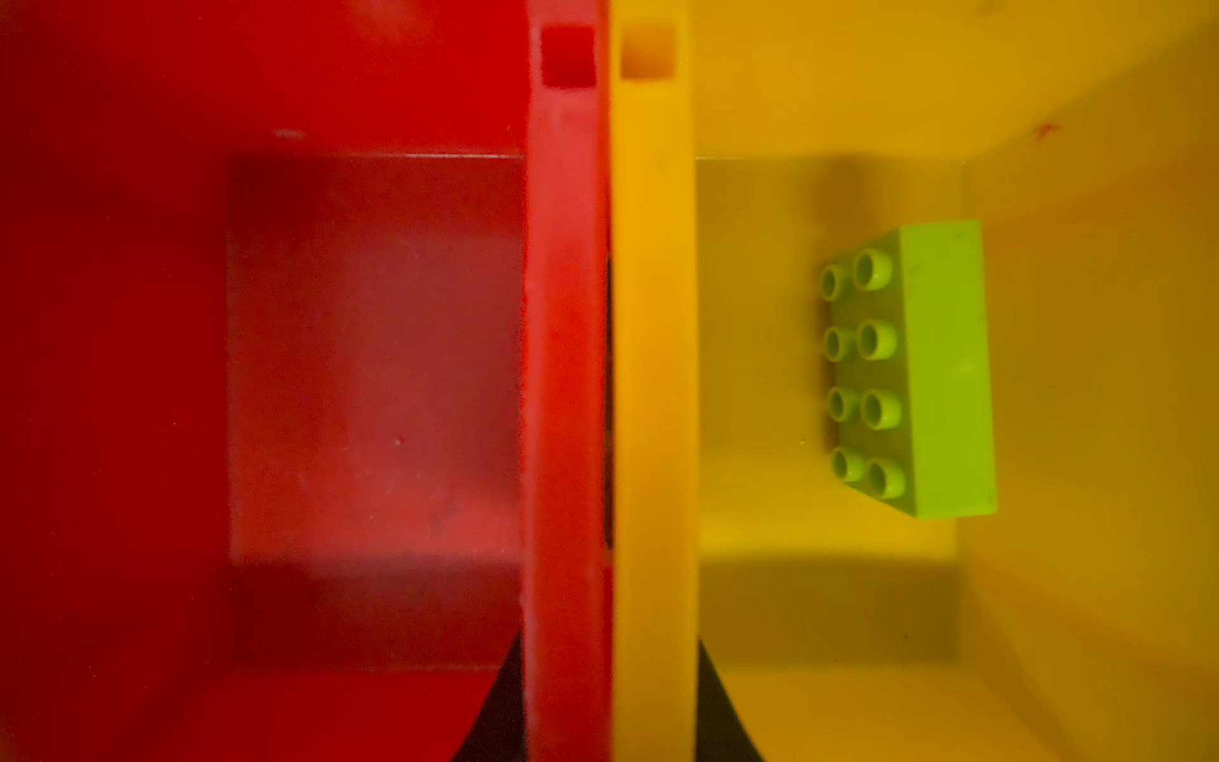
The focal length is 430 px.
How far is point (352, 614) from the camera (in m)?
0.129
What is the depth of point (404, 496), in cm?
12.8
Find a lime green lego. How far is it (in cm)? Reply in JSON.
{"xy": [908, 403], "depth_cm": 10.4}
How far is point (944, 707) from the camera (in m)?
0.122
